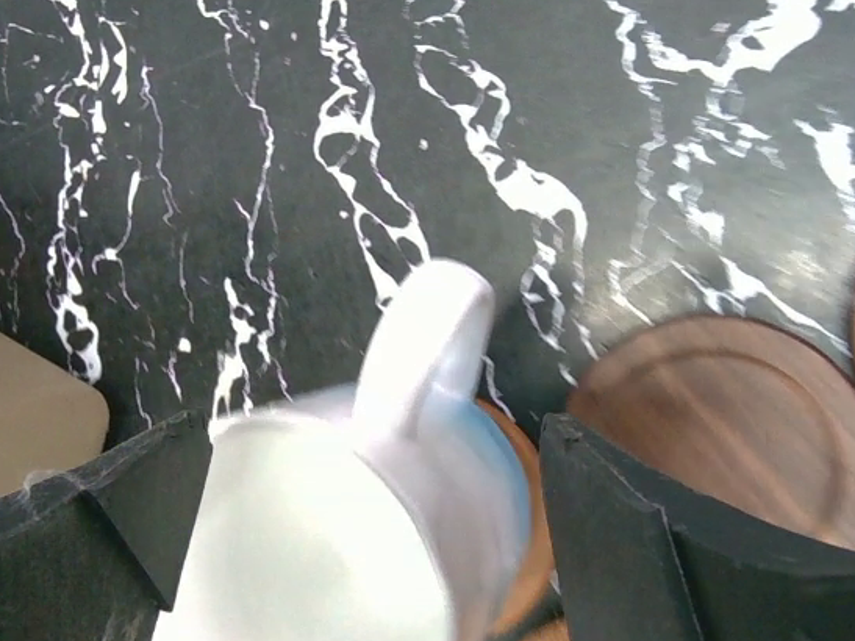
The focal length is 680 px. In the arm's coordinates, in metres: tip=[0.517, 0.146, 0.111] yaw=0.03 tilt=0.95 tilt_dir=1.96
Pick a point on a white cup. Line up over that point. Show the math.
White cup: at (327, 585)
Going straight down, the gripper lands at: (368, 429)
Offset right in the image ≈ -0.009 m
Offset up in the image ≈ -0.035 m
Image right, in the arm's axes = (cos(yaw), sin(yaw)) = (cos(0.03), sin(0.03)) = (1.000, 0.030)
Image up, in the arm's axes = (-sin(yaw), cos(yaw)) = (-0.030, 1.000)
Move = offset right · image right + offset up · image up = -0.009 · (1.000, 0.030) + (-0.035) · (-0.030, 1.000) = (-0.008, -0.035) m
Target = tip + move = (0.517, 0.146) + (-0.008, -0.035) = (0.509, 0.111) m
Length of the move = √((-0.008)² + (-0.035)²) = 0.036 m
Already lined up (within 0.02 m)? 0.036 ≥ 0.02, so no
